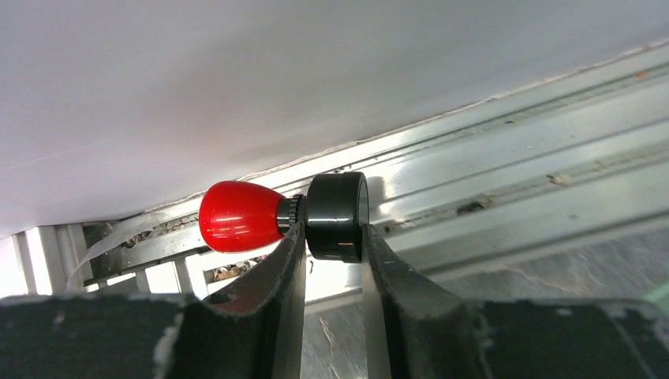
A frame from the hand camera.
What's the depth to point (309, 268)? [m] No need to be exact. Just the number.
0.19
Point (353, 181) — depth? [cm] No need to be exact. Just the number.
15
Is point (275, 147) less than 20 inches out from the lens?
yes
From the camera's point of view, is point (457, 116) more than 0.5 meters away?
no
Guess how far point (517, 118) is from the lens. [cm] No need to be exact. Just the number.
20
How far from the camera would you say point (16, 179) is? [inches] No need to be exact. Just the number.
5
